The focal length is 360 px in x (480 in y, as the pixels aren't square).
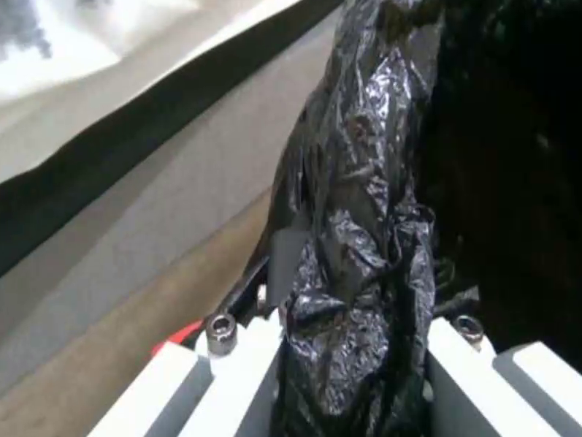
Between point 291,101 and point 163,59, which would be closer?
point 163,59

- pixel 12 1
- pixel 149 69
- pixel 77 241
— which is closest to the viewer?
pixel 12 1

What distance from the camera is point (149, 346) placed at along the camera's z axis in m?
0.45

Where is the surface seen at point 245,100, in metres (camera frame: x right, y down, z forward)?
(-0.057, -0.111, 0.448)

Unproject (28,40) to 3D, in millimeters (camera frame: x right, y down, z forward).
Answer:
(-123, -63, 165)

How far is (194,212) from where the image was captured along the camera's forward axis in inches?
18.92

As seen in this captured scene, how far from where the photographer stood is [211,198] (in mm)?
491

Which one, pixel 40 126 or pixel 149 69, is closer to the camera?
pixel 40 126

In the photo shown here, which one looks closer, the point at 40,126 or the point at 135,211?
the point at 40,126

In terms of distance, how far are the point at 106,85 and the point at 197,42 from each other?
78 millimetres

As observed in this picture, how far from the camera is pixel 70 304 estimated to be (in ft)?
1.33

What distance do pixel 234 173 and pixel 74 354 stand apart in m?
0.26

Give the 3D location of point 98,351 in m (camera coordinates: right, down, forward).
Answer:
(-0.237, 0.122, 0.435)

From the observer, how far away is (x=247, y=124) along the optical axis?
1.555 feet

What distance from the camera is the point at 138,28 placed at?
0.681 ft

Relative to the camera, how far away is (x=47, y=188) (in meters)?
0.27

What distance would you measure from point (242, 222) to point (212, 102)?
19.1 centimetres

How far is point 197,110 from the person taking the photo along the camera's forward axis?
378mm

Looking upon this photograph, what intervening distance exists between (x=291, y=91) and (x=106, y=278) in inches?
12.03

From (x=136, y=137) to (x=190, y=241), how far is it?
200mm

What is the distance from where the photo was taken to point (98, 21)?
186 mm

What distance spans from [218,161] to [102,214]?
14.7cm

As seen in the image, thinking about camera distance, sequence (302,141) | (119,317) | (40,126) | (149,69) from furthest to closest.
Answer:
(119,317) → (149,69) → (40,126) → (302,141)
